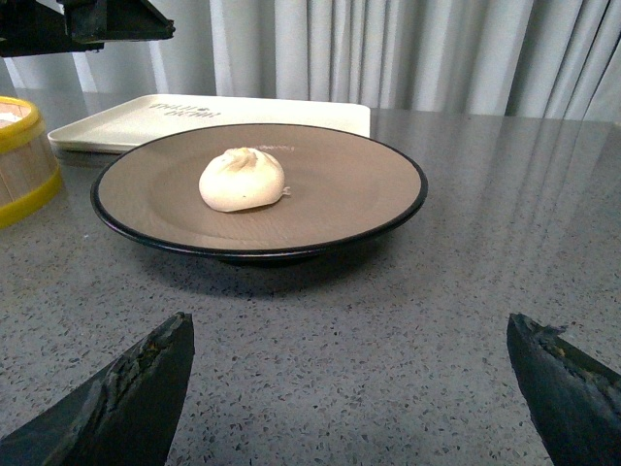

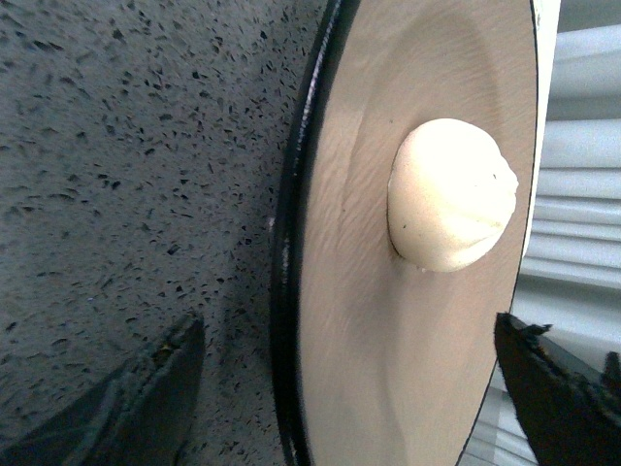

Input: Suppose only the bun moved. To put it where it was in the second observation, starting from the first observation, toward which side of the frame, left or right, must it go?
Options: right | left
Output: right
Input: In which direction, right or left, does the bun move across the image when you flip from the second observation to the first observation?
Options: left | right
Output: left
